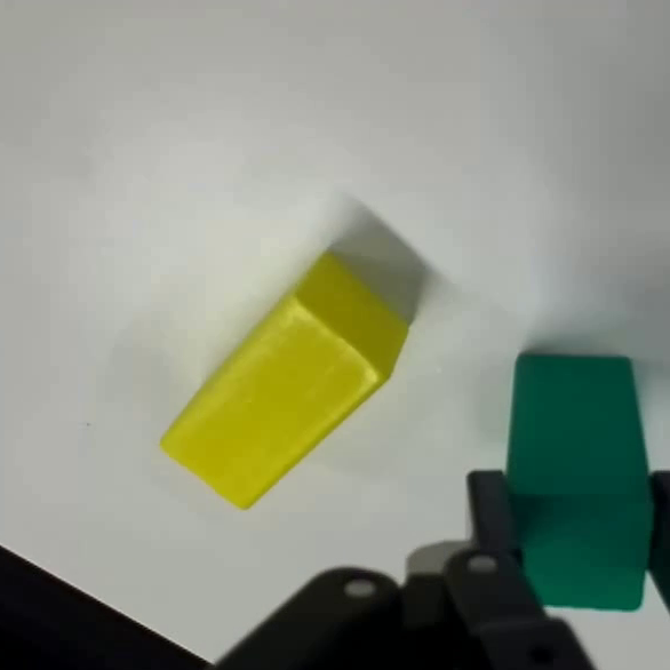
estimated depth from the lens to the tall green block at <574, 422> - 18.5 centimetres.
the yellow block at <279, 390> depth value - 19.7 centimetres.
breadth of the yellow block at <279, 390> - 2.9 centimetres.
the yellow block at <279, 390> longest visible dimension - 6.4 centimetres.
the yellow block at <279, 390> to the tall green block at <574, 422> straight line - 6.9 centimetres.
